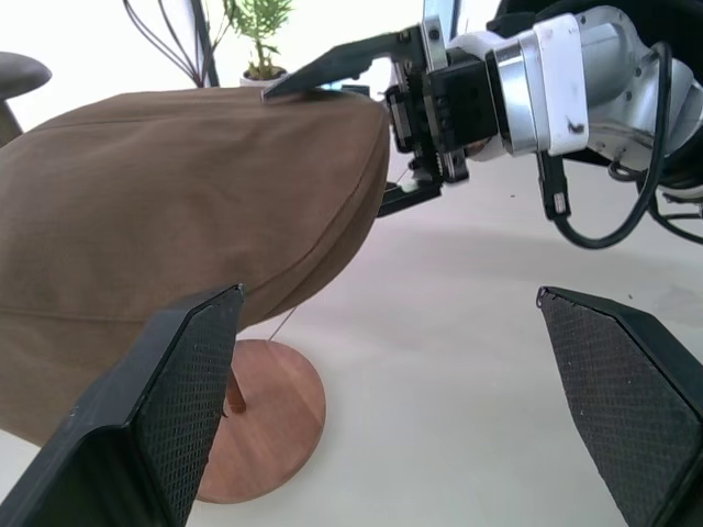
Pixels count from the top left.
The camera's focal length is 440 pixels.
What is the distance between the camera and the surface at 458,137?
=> 20.2 centimeters.
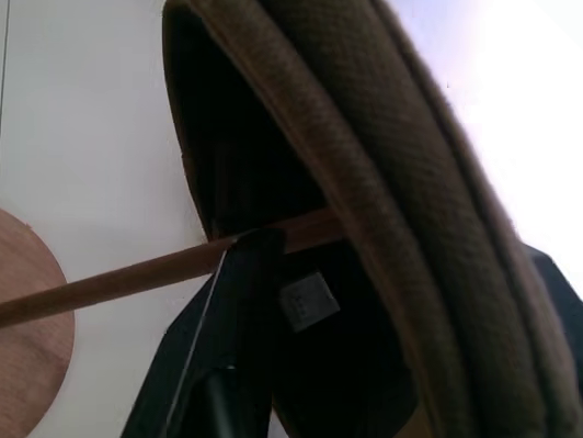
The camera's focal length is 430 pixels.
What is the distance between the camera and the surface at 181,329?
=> 6.9 centimeters.
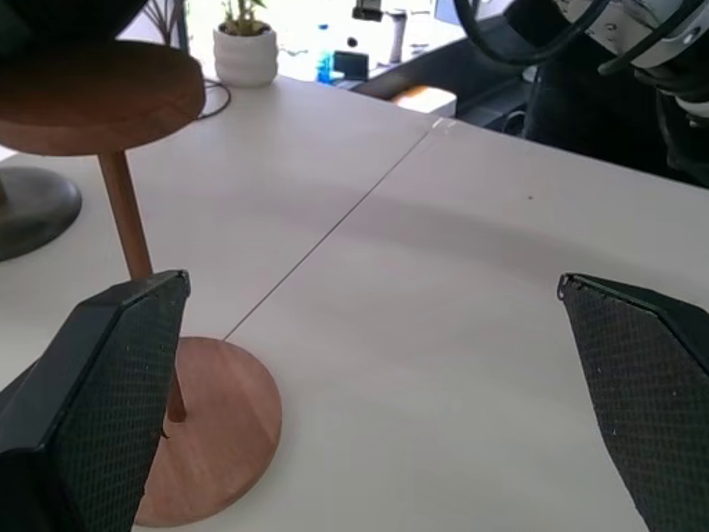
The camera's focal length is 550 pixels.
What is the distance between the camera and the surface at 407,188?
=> 61.6 centimeters.
